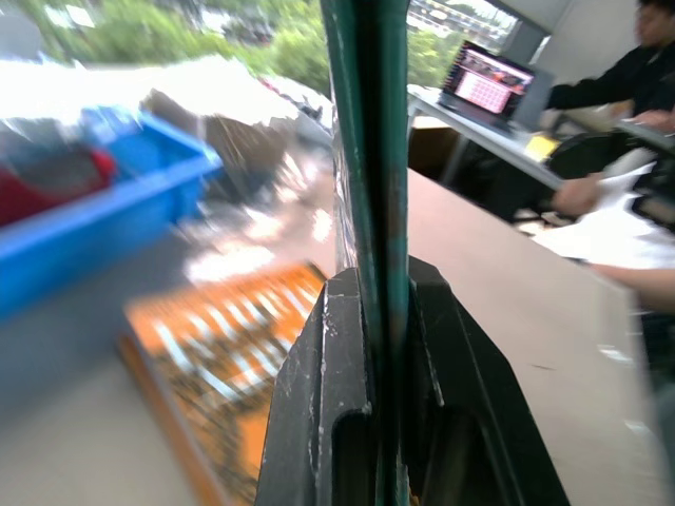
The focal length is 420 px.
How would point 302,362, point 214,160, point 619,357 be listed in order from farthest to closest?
1. point 619,357
2. point 214,160
3. point 302,362

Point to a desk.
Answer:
(494,138)

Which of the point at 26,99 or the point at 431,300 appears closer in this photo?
the point at 431,300

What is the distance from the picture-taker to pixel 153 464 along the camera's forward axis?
20.4cm

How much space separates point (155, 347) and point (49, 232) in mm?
86

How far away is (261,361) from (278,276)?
0.090 meters

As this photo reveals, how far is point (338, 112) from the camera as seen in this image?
0.063 meters

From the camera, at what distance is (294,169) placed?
51.8 centimetres

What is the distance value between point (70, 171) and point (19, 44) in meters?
0.166

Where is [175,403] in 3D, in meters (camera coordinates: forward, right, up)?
(0.217, -0.085, -0.078)

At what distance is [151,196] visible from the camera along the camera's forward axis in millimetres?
290

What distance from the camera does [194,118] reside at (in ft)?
1.312

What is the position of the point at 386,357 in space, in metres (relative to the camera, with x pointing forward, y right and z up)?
(0.068, 0.008, -0.017)

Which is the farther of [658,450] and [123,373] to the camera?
[658,450]

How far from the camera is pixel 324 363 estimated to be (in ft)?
0.204

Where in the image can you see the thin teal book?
(368, 157)

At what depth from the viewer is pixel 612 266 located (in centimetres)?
85.9

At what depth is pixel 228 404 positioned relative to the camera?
8.66 inches

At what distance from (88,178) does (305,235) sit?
0.206 m
